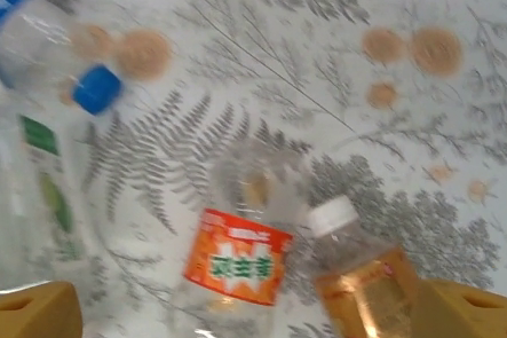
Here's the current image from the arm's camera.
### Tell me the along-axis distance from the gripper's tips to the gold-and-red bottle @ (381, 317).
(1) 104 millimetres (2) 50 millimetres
(1) 104 millimetres

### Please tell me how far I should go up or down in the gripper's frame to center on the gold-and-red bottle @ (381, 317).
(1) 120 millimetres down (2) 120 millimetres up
(1) 120 millimetres down

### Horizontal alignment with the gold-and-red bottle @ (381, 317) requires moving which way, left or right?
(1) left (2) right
(2) right

